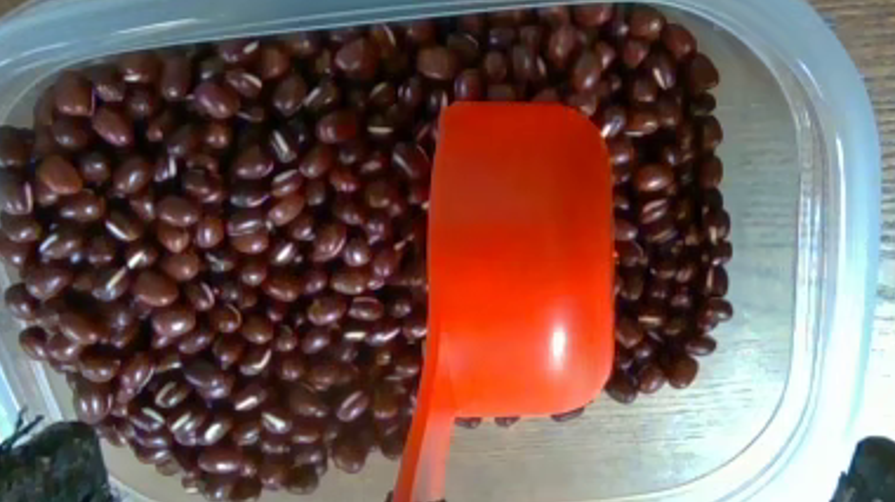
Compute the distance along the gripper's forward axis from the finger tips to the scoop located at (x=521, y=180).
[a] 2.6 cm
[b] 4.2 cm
b
